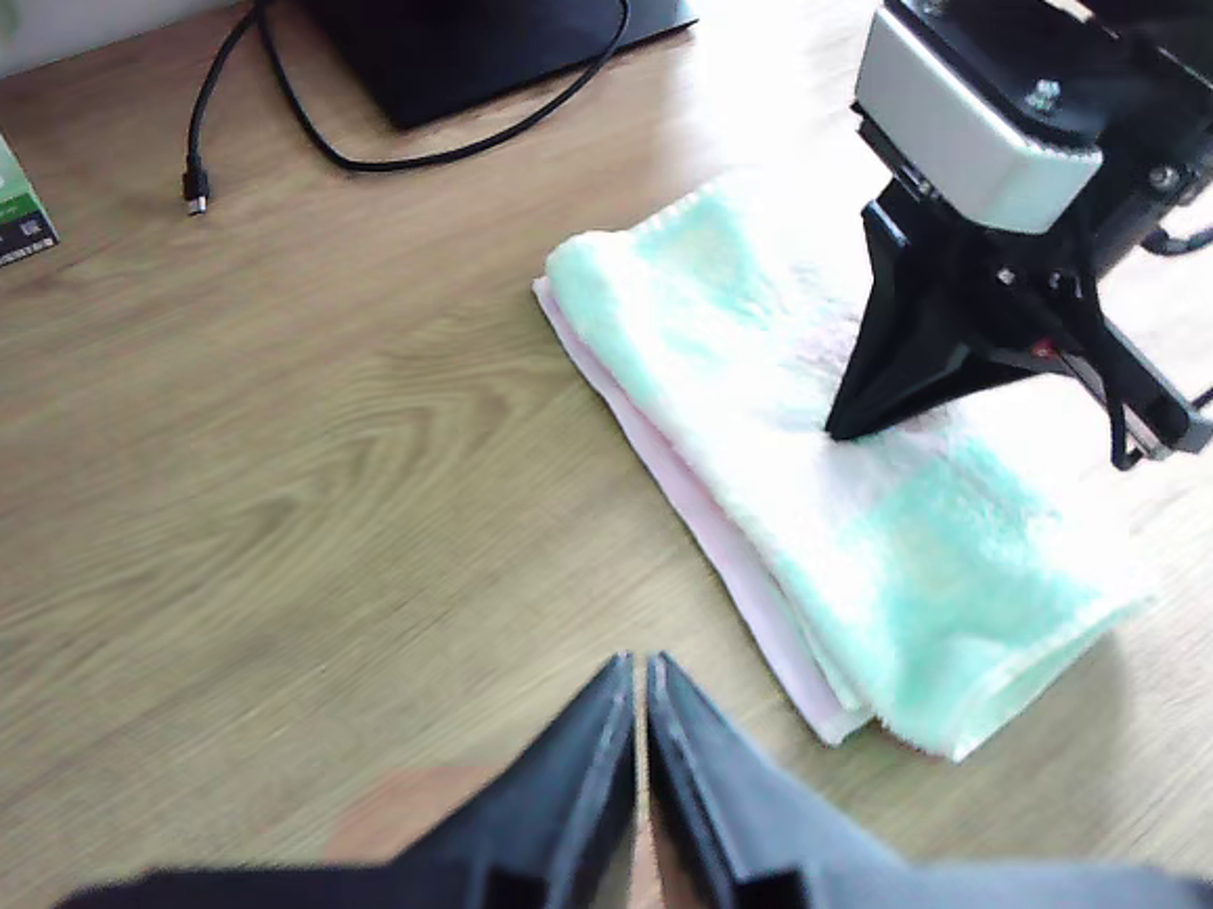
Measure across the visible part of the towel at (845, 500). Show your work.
True span ≈ 24.6 cm
Opposite edges: (602, 233), (1028, 701)
Span in the image = √((1028 - 602)² + (701 - 233)²) = 633 px
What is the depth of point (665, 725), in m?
0.107
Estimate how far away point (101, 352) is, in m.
0.388
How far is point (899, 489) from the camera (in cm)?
35.2
